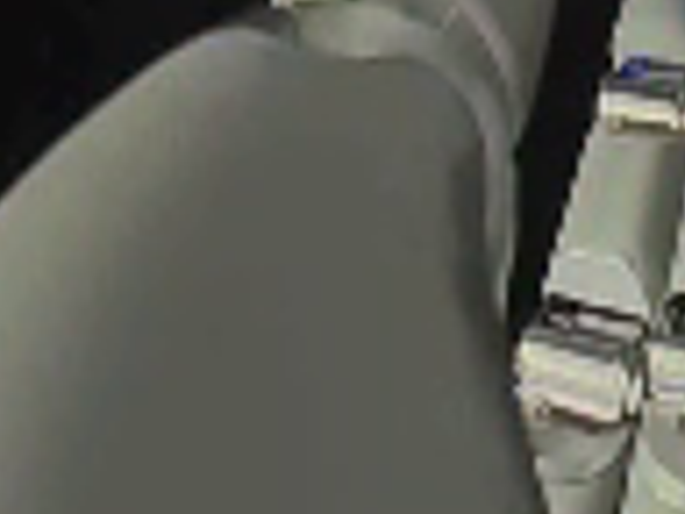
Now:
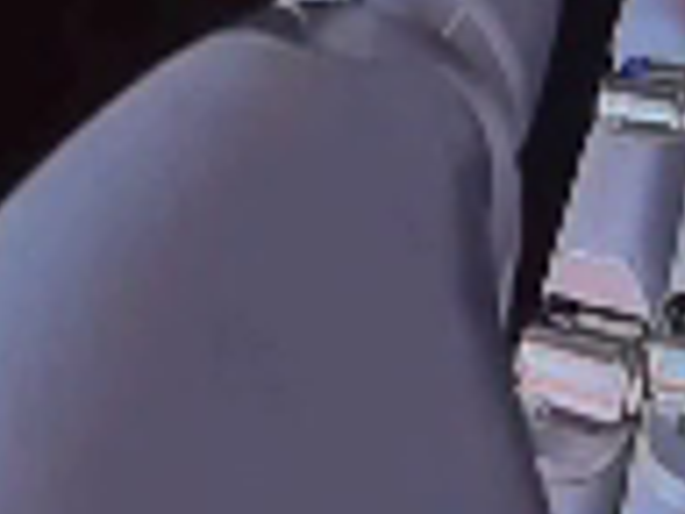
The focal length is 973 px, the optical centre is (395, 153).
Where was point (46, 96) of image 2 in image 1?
[72, 18]
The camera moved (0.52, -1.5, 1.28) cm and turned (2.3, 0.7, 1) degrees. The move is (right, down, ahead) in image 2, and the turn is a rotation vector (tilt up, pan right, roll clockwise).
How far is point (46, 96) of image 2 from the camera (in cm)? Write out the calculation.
Match in image 1: (72, 18)
Lens distortion: too large to triangulate
Estimated depth: about 66.7 cm
